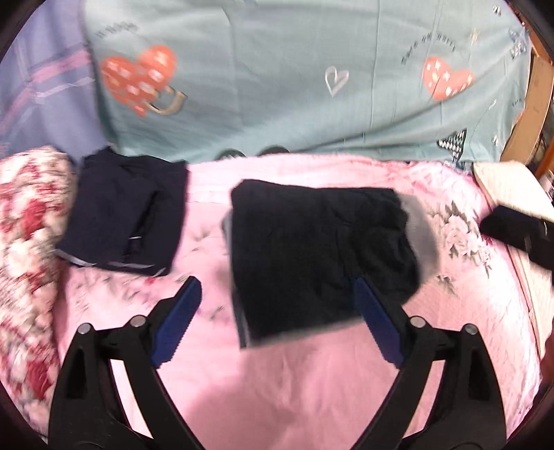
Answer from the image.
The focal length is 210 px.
Is pixel x=412, y=334 nearer than 1 inch to the camera or not?
No.
Is the pink floral bedsheet at pixel x=312, y=381 nearer than 4 inches to the camera or not?
No.
Is pixel x=383, y=121 nearer than 7.2 inches to the camera or not?
No.
